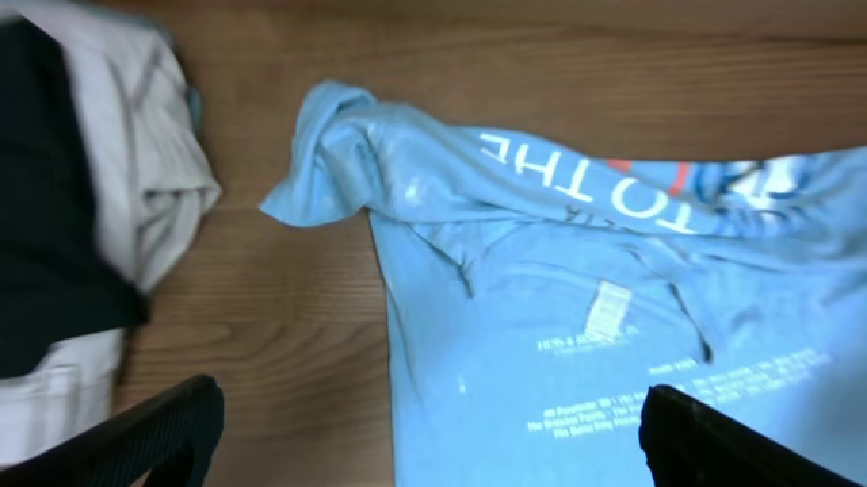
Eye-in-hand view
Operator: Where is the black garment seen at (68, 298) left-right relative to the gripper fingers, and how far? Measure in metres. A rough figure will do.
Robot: 0.18 left
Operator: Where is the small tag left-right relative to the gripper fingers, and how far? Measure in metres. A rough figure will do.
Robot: 0.14 right
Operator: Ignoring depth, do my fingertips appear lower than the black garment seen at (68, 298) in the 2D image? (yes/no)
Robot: yes
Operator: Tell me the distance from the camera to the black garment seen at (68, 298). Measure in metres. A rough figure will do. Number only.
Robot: 0.22
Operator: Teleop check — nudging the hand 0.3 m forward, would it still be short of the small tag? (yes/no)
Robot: no
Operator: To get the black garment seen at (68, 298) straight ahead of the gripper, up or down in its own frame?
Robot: down
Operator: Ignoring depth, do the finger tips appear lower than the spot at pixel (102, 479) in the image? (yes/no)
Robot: no
